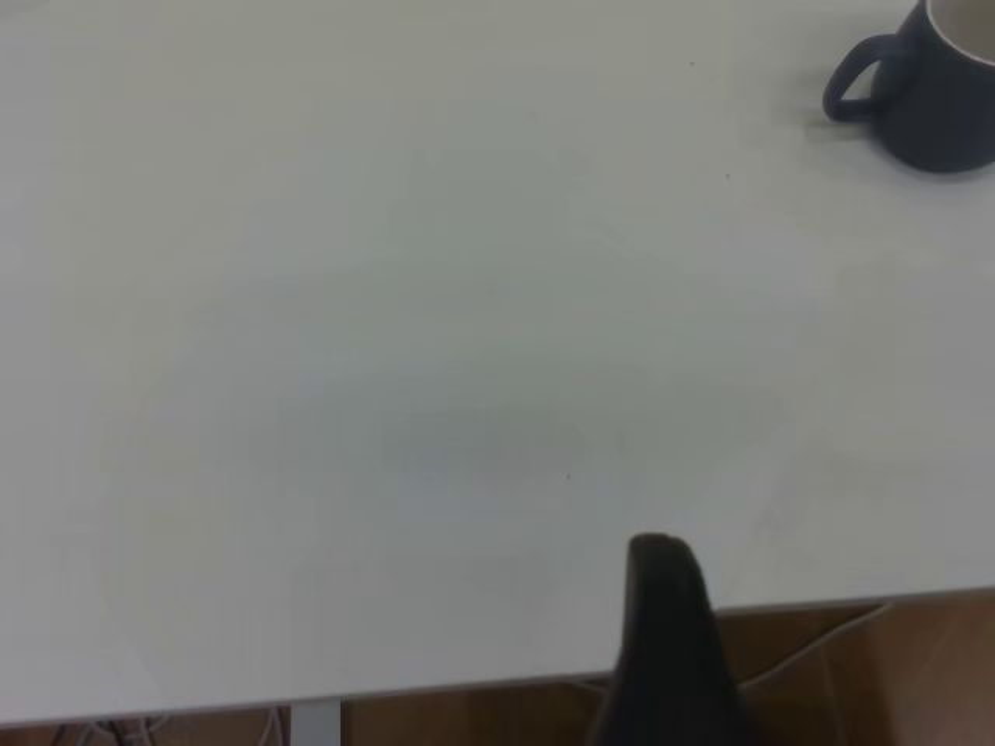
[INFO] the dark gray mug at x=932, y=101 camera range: 0.521m
